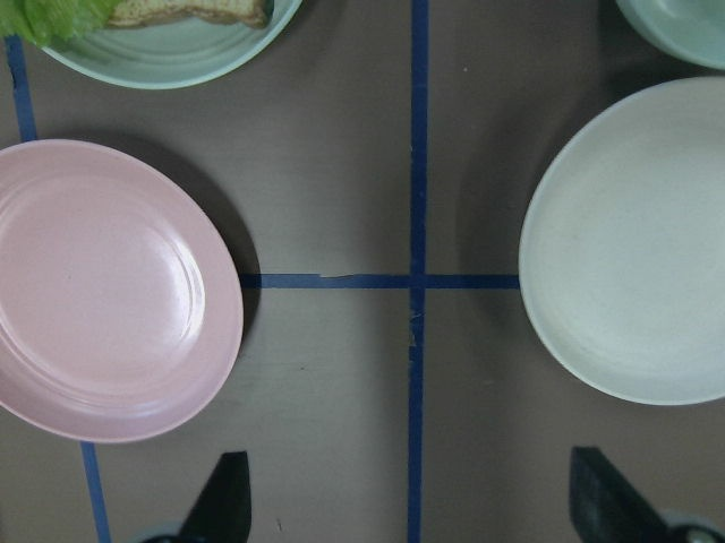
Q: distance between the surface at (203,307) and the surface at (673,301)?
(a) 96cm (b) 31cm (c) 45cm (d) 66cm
(b) 31cm
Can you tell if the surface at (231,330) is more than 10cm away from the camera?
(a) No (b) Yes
(b) Yes
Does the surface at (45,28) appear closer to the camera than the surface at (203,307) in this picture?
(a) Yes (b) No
(a) Yes
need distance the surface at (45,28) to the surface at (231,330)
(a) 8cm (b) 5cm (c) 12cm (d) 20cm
(d) 20cm
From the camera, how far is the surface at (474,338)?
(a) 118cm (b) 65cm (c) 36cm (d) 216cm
(c) 36cm
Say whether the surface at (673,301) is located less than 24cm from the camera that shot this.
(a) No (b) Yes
(a) No
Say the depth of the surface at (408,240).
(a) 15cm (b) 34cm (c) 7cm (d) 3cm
(b) 34cm
